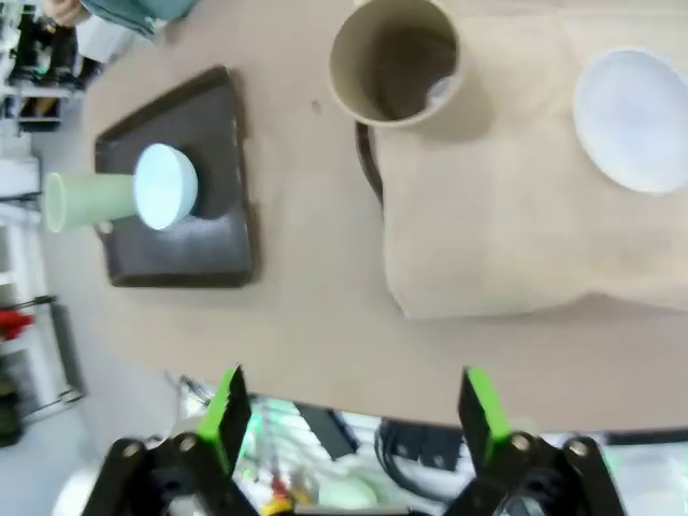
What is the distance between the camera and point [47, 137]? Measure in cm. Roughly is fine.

262

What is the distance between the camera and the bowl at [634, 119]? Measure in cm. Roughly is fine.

25

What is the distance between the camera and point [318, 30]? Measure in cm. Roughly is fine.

39

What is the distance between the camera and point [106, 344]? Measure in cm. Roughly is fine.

246

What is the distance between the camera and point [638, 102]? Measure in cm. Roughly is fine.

25

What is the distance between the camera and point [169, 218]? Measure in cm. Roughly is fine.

47

